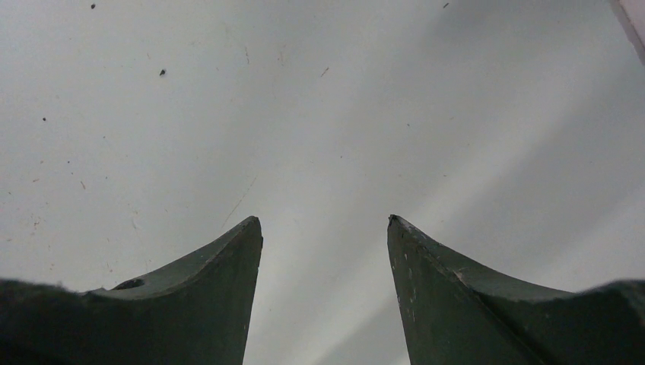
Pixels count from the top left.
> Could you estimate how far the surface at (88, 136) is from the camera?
276 millimeters.
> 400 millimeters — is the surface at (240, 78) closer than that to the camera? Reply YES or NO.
YES.
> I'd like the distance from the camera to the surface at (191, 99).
279 millimeters.
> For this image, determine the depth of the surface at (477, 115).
312 millimeters.
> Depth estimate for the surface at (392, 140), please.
308 millimeters.
